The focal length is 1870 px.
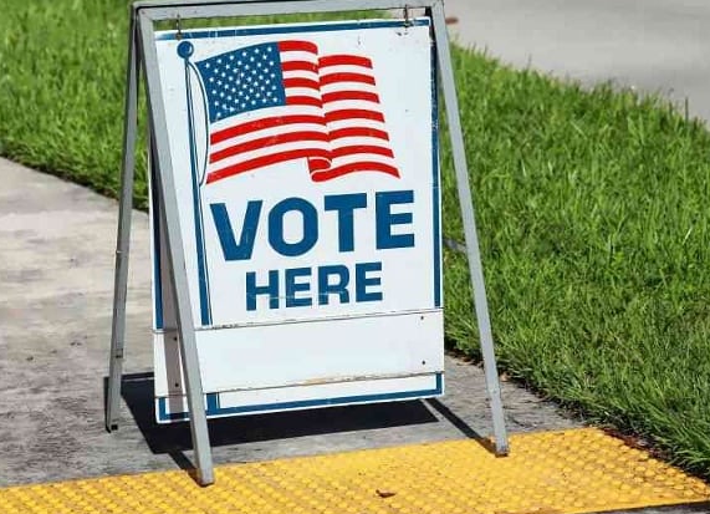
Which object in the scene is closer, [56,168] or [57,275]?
[57,275]

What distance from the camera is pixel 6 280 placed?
714 centimetres

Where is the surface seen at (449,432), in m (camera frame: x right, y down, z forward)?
(0.29, 0.53, 5.65)

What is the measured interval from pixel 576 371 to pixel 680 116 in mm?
3475

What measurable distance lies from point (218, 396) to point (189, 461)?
0.22 m

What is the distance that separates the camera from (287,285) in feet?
17.6

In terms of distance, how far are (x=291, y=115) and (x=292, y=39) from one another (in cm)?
21

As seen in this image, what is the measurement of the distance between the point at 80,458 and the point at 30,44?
557cm

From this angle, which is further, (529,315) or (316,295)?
(529,315)

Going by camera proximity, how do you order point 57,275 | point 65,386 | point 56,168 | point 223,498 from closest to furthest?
point 223,498
point 65,386
point 57,275
point 56,168

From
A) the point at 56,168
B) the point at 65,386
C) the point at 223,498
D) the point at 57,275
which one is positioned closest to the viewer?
the point at 223,498

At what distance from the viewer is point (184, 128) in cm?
521

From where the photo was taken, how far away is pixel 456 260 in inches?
276

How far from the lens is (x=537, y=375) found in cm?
591

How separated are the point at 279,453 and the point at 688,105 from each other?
15.8 feet

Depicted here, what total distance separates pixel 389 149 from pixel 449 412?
3.08 feet

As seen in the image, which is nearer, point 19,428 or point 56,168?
point 19,428

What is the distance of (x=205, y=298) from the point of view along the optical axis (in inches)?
209

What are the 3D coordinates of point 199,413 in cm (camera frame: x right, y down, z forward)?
(-43, 44, 521)

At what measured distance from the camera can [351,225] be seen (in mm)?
5359

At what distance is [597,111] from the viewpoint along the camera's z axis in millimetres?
9216

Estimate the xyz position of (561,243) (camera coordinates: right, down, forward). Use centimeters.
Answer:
(80, -5, 721)

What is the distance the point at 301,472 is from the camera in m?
5.31
